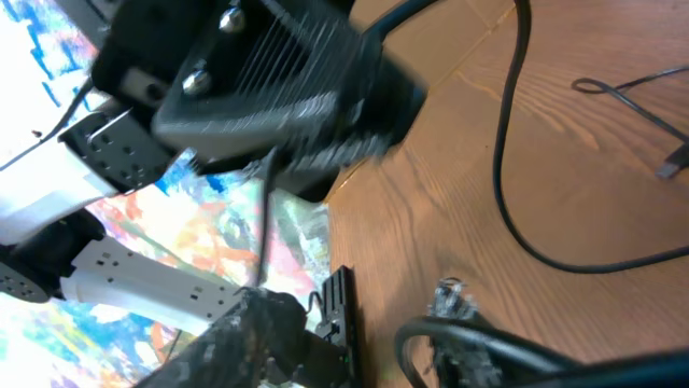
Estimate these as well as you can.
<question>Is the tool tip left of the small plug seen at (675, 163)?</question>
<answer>yep</answer>
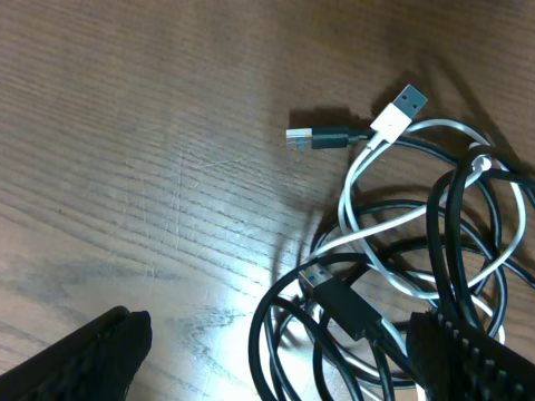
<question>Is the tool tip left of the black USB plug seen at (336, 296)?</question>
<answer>yep</answer>
